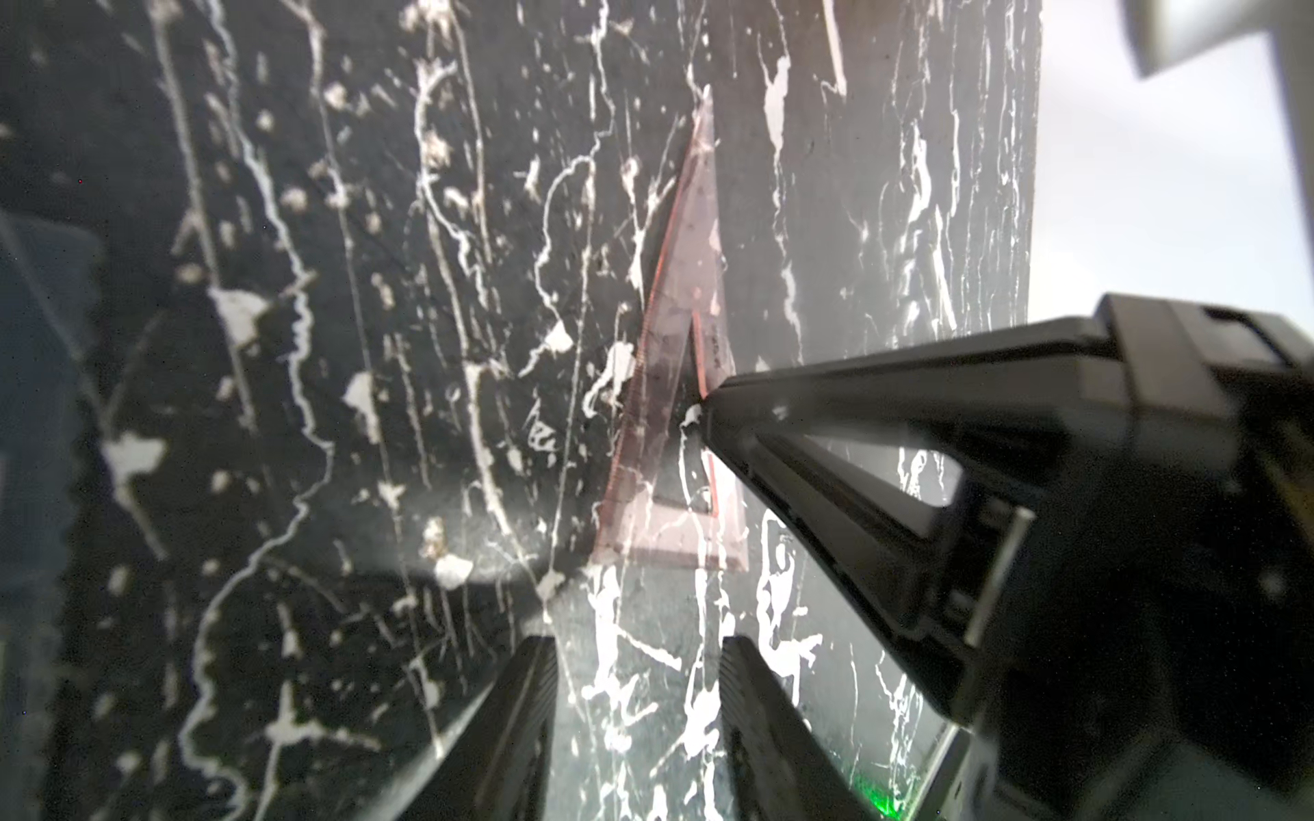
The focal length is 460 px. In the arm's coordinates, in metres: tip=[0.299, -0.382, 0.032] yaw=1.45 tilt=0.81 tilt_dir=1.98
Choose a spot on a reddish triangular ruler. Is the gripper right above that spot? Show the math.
Reddish triangular ruler: pixel (650, 528)
Going straight down, the gripper lands at: (582, 618)
Offset right in the picture ≈ 0.021 m
Offset up in the picture ≈ 0.017 m
Picture right, in the arm's axes = (cos(yaw), sin(yaw)) = (cos(1.45), sin(1.45)) = (0.121, 0.993)
Picture up, in the arm's axes = (-sin(yaw), cos(yaw)) = (-0.993, 0.121)
Move = offset right × picture right + offset up × picture up = 0.021 × (0.121, 0.993) + 0.017 × (-0.993, 0.121) = (-0.014, 0.023) m
Target = tip + move = (0.299, -0.382) + (-0.014, 0.023) = (0.285, -0.359) m
Length of the move = √((-0.014)² + 0.023²) = 0.027 m
Lined up (within 0.02 m)? 0.027 ≥ 0.02, so no
